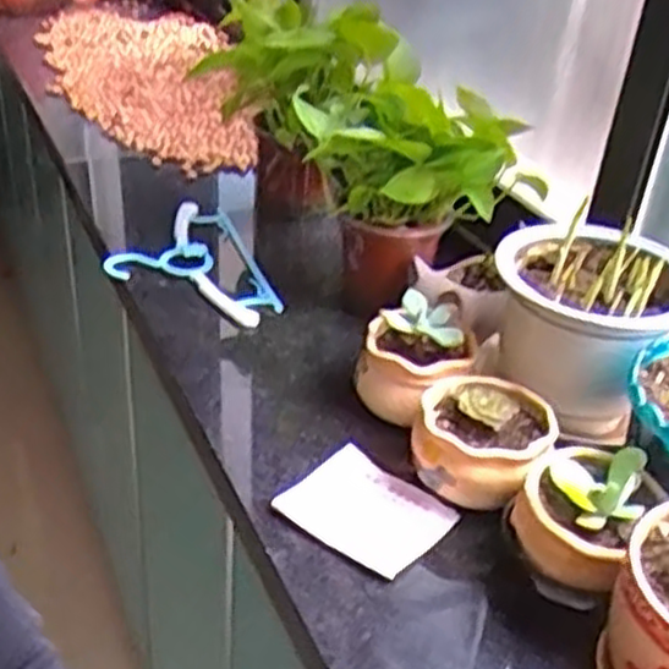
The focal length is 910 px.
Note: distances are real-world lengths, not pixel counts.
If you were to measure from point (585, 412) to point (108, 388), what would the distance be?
0.85 m

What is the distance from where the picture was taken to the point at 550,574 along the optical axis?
56.8 centimetres

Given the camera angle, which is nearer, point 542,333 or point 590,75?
point 542,333

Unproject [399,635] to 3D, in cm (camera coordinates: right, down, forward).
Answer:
(4.1, 18.8, 56.0)

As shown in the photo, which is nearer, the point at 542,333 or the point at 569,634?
the point at 569,634

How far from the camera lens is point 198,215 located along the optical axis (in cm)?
100.9

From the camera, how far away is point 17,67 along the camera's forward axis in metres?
1.41

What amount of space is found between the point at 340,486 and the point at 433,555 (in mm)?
88

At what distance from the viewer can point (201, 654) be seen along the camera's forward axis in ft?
4.36

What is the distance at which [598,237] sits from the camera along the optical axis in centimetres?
77.3

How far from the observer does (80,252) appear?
1.35 meters

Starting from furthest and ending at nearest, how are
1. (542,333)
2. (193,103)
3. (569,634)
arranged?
1. (193,103)
2. (542,333)
3. (569,634)

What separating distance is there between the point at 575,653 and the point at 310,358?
14.37 inches

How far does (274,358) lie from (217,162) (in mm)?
399

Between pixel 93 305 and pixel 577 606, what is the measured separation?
0.98m

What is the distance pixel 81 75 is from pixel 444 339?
0.82 m

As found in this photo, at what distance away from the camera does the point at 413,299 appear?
0.73 meters

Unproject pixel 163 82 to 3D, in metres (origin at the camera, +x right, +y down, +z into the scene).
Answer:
(-0.245, -0.358, 1.313)

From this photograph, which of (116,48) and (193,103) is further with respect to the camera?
(116,48)

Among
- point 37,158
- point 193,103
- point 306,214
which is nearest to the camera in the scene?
point 306,214

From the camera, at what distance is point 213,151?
1.15m

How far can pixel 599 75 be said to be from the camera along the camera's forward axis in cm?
83.4

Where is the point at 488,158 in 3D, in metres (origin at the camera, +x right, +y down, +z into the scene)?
(0.132, -0.151, 0.805)
